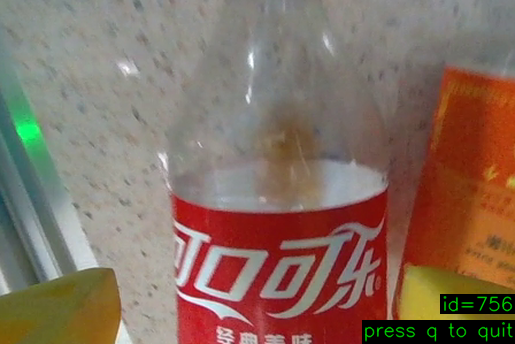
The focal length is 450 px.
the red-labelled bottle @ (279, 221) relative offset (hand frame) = 0.2 inches to the right; 0.2 inches up; 0.6 inches forward
